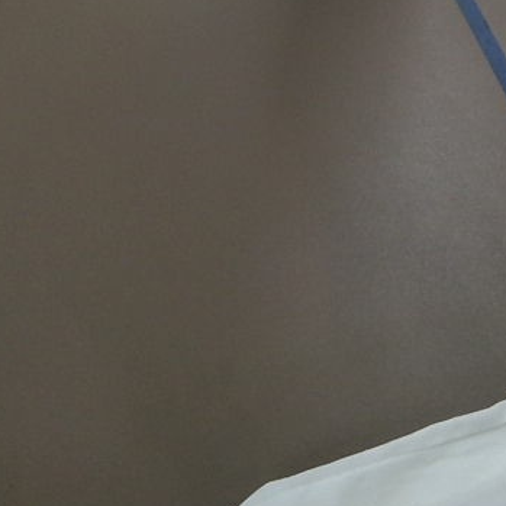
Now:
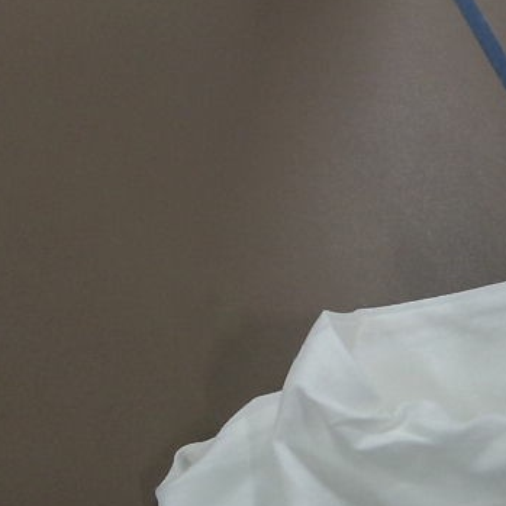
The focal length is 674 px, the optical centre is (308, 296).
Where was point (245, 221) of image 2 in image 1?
[262, 285]
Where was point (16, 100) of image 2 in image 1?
[34, 152]
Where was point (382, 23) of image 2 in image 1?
[408, 77]
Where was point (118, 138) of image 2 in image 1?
[135, 194]
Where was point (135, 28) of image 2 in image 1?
[156, 78]
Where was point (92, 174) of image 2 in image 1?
[107, 232]
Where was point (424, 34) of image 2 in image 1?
[451, 89]
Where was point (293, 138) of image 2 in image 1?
[314, 198]
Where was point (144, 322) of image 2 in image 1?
[156, 392]
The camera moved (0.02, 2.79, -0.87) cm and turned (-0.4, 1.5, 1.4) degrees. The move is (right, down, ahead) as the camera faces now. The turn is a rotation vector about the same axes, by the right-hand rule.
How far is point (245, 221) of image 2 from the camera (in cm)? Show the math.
Same point in image 1: (262, 285)
Lens distortion: small
Corrected for the turn = (262, 285) rotated by (0.4, -1.5, -1.4) degrees = (244, 282)
Parallax in y = 282 - 221 = 61 px
Pixels from centre = 282 - 296 = -14 px
Depth = (focal length * move down - pixels from centre * move ahead) / parallax = (674 * 2.79 - (-14) * (-0.87)) / 61 = (1880.46 - 12.18) / 61 = 1868.28 / 61 = 30.6 cm
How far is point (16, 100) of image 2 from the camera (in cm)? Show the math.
Same point in image 1: (34, 152)
Lens distortion: small
Corrected for the turn = (34, 152) rotated by (0.4, -1.5, -1.4) degrees = (9, 152)
Parallax in y = 152 - 100 = 52 px
Pixels from centre = 152 - 296 = -144 px
Depth = (focal length * move down - pixels from centre * move ahead) / parallax = (674 * 2.79 - (-144) * (-0.87)) / 52 = (1880.46 - 125.28) / 52 = 1755.18 / 52 = 33.8 cm
